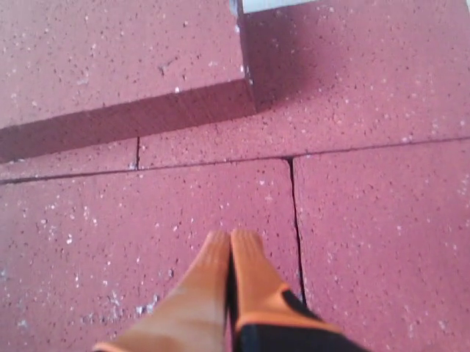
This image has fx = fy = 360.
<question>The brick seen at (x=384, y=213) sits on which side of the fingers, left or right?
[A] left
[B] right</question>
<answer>B</answer>
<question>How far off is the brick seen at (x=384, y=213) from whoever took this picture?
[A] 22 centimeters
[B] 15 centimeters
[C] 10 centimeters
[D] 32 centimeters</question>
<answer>A</answer>
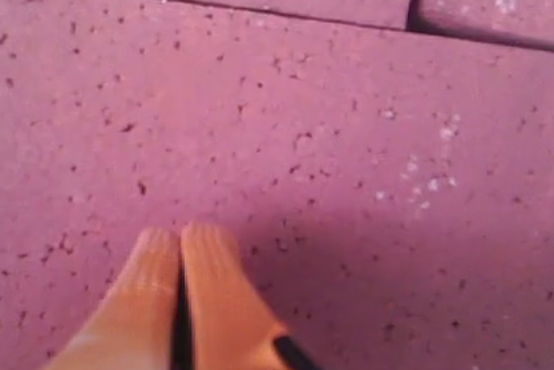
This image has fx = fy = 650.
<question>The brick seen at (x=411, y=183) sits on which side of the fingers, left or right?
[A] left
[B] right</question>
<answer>B</answer>
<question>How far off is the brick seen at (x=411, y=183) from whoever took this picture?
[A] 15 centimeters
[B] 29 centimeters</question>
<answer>A</answer>
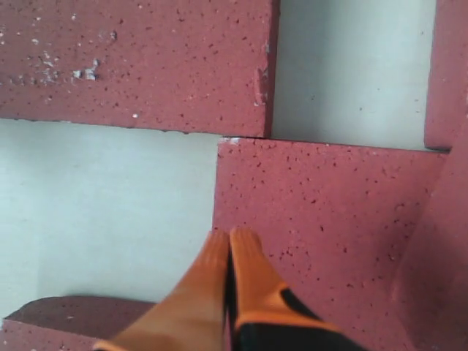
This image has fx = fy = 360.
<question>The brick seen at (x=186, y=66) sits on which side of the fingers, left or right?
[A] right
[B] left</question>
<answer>B</answer>
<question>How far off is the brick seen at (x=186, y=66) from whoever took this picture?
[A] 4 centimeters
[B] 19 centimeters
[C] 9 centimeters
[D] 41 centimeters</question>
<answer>B</answer>
